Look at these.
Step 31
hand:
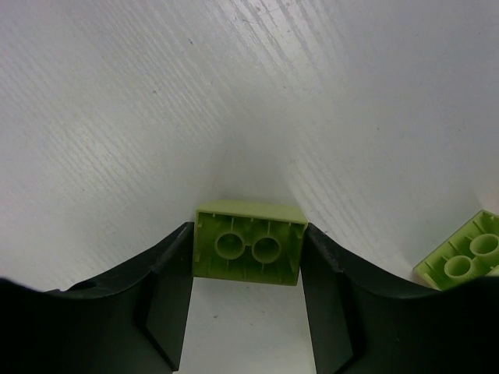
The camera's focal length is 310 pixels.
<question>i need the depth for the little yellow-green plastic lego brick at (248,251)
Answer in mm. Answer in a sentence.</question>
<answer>The photo places the little yellow-green plastic lego brick at (248,251) at a depth of 136 millimetres.</answer>
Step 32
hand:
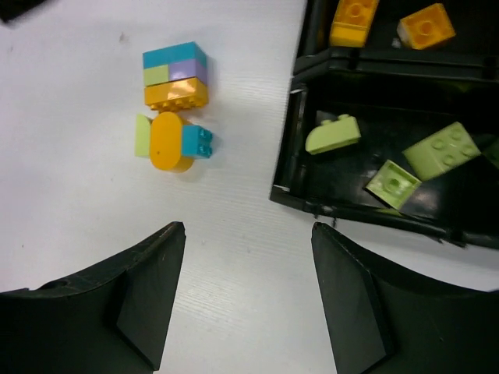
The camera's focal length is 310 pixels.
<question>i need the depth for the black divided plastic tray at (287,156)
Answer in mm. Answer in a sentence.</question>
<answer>From the look of it, the black divided plastic tray at (287,156) is 279 millimetres from the camera.</answer>
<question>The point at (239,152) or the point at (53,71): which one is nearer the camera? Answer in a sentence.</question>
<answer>Weighing the point at (239,152) against the point at (53,71) for camera distance, the nearer is the point at (239,152).</answer>
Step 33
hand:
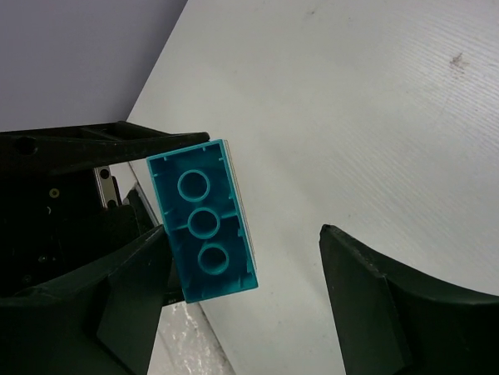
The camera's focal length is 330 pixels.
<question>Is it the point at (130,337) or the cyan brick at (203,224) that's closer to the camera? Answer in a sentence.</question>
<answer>Between the point at (130,337) and the cyan brick at (203,224), the one that comes first in depth is the point at (130,337).</answer>
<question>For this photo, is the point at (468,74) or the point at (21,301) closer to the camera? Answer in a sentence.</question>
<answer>Checking the point at (468,74) against the point at (21,301), the one with less depth is the point at (21,301).</answer>
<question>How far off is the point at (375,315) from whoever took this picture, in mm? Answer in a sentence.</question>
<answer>The distance from the camera to the point at (375,315) is 84 millimetres.</answer>
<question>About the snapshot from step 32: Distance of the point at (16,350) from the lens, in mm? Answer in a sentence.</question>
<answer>The distance between the lens and the point at (16,350) is 49 millimetres.</answer>
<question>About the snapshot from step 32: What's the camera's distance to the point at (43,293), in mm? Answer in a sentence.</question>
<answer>The camera sees the point at (43,293) at a depth of 64 millimetres.</answer>
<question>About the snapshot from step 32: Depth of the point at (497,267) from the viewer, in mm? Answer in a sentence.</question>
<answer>Along the camera's viewing axis, the point at (497,267) is 264 millimetres out.</answer>
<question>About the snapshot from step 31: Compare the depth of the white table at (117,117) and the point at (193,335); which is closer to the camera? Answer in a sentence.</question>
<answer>Between the white table at (117,117) and the point at (193,335), the one more in the foreground is the white table at (117,117).</answer>
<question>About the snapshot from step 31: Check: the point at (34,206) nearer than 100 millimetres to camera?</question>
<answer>no</answer>
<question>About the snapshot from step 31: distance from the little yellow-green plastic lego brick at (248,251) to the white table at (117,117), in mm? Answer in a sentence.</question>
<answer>The distance separating the little yellow-green plastic lego brick at (248,251) and the white table at (117,117) is roughly 82 millimetres.</answer>
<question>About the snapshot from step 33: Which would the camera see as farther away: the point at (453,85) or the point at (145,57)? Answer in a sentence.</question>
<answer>Of the point at (453,85) and the point at (145,57), the one with the larger depth is the point at (145,57).</answer>
